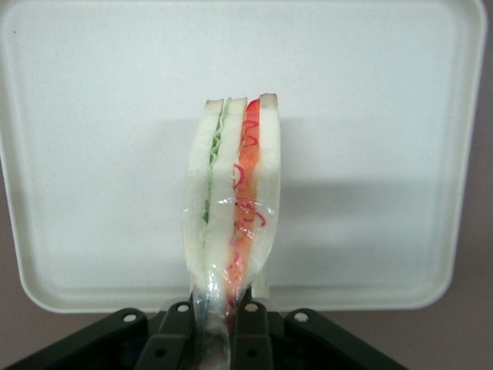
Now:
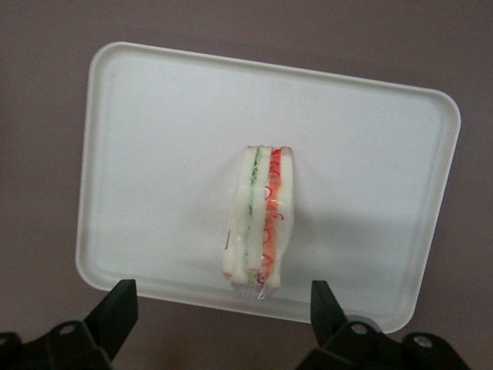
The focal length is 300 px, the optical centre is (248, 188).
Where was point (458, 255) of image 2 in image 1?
out of view
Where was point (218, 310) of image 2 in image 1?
hidden
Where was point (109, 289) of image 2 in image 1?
[75, 311]
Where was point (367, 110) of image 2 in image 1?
[360, 28]
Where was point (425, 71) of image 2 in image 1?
out of view
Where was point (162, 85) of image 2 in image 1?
[85, 36]
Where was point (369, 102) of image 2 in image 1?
[360, 16]
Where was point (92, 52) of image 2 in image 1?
out of view
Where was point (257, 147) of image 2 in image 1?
[221, 101]
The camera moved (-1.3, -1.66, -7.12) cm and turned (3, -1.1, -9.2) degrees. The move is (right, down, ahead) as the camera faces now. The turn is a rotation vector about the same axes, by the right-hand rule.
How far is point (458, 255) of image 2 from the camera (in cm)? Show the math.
In image 1: out of view, so can't triangulate
Depth by eye ≈ 32.5 cm
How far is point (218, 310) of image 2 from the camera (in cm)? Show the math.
In image 1: hidden, so can't triangulate
Depth by eye ≈ 34.6 cm
